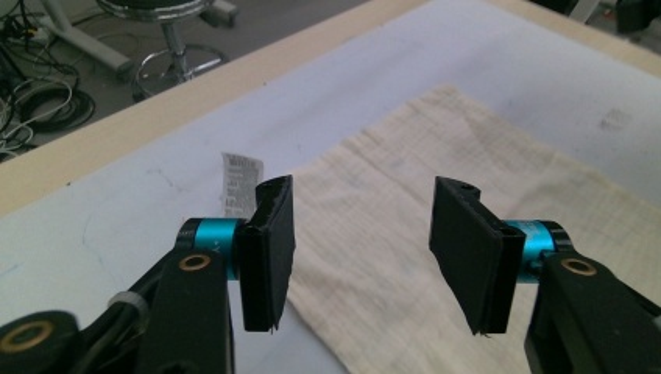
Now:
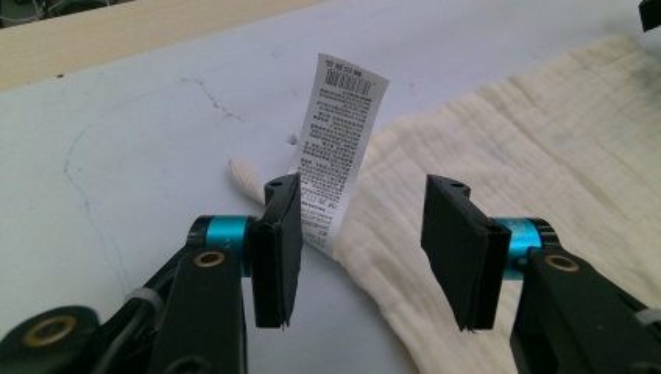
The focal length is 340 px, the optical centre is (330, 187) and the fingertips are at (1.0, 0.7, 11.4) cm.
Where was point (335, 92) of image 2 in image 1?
[237, 169]
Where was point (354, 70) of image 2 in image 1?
[243, 157]
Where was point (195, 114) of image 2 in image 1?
[159, 193]
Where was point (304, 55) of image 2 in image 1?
[227, 139]
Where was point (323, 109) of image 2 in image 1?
[232, 179]
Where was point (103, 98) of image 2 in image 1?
[99, 194]
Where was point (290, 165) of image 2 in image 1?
[221, 213]
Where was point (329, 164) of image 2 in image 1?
[242, 210]
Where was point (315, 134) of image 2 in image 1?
[231, 194]
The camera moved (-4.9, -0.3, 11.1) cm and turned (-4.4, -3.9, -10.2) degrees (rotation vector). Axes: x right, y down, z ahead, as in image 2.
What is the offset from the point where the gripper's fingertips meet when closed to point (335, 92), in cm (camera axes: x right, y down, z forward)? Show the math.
In image 1: (237, 169)
Lens distortion: small
With the camera's turn undone = (237, 169) rotated by (4.4, 3.9, 10.2) degrees = (268, 129)
Parallax in x = 268 − 335 = -67 px
Pixels from centre = 268 − 330 = -62 px
Depth = (focal length × move right − pixels from centre × move ahead) ÷ parallax = (340 × (-4.9) − (-62) × 11.1) ÷ (-67) = (-1666 − (-688.2)) ÷ (-67) = -977.8 ÷ (-67) = 14.6 cm
Right of the camera = (x − centre x) × depth ÷ focal length = (335 − 330) × 14.6 ÷ 340 = 0.2 cm
Down from the camera = (y − centre y) × depth ÷ focal length = (92 − 187) × 14.6 ÷ 340 = -4.1 cm
Offset = (right, down, depth) − fingertips = (0.2, -4.1, 14.6) − (1.0, 0.7, 11.4) = (-0.8, -4.8, 3.2) cm
Between the fingers? no
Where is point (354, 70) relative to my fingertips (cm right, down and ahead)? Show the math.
In image 1: (243, 157)
Lens distortion: small
With the camera's turn undone = (243, 157) rotated by (4.4, 3.9, 10.2) degrees = (275, 118)
Parallax in x = 275 − 354 = -79 px
Pixels from centre = 275 − 330 = -55 px
Depth = (focal length × move right − pixels from centre × move ahead) ÷ parallax = (340 × (-4.9) − (-55) × 11.1) ÷ (-79) = (-1666 − (-610.5)) ÷ (-79) = -1055.5 ÷ (-79) = 13.4 cm
Right of the camera = (x − centre x) × depth ÷ focal length = (354 − 330) × 13.4 ÷ 340 = 0.9 cm
Down from the camera = (y − centre y) × depth ÷ focal length = (70 − 187) × 13.4 ÷ 340 = -4.6 cm
Offset = (right, down, depth) − fingertips = (0.9, -4.6, 13.4) − (1.0, 0.7, 11.4) = (-0.1, -5.3, 2.0) cm
Between the fingers? no
